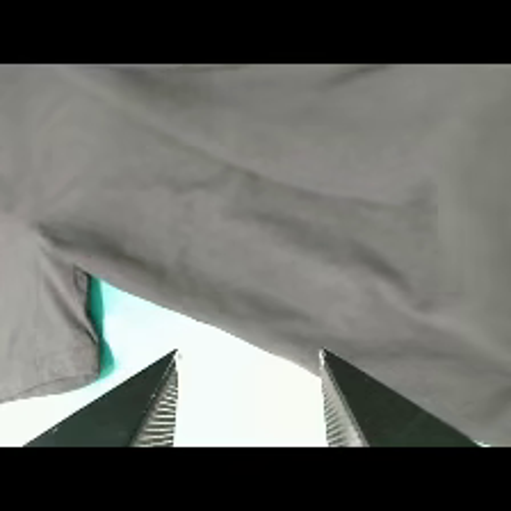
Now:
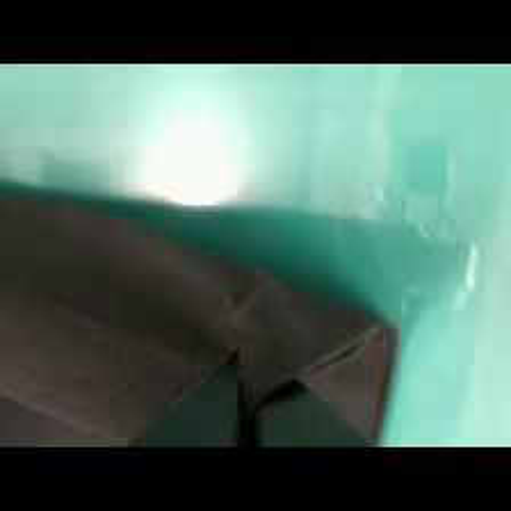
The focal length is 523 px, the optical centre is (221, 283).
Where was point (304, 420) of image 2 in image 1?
on the gripper
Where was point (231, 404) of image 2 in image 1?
on the gripper
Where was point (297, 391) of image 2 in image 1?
on the gripper
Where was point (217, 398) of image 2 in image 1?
on the gripper
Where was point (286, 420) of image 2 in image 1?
on the gripper
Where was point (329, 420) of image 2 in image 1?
on the gripper
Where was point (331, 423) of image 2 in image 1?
on the gripper
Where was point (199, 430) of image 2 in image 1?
on the gripper
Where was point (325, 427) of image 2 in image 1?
on the gripper
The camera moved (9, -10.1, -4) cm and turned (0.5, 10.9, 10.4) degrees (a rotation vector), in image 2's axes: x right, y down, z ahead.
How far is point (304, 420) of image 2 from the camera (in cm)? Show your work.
In image 1: it moves with the camera, so can't triangulate
Depth by eye ≈ 11.7 cm
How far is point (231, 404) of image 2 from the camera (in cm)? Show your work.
In image 1: it moves with the camera, so can't triangulate
Depth by eye ≈ 12.4 cm
